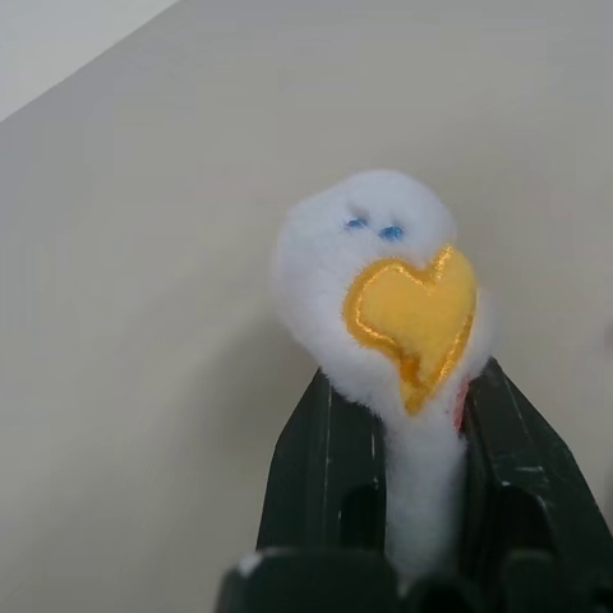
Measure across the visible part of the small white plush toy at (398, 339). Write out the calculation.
Physical span ≈ 5.1 cm
Endpoints: (331, 188), (463, 485)
Span in pixels = √((463 - 331)² + (485 - 188)²) = 325 px
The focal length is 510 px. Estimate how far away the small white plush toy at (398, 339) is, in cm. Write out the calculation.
Depth = focal length · physical span / span in pixels = 510 · 5.1 / 325 = 8.0 cm
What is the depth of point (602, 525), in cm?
6.0
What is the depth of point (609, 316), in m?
0.138
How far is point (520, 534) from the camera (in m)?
0.063
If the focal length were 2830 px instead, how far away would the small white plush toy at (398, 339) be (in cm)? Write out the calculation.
Depth = focal length · physical span / span in pixels = 2830 · 5.1 / 325 = 44.4 cm
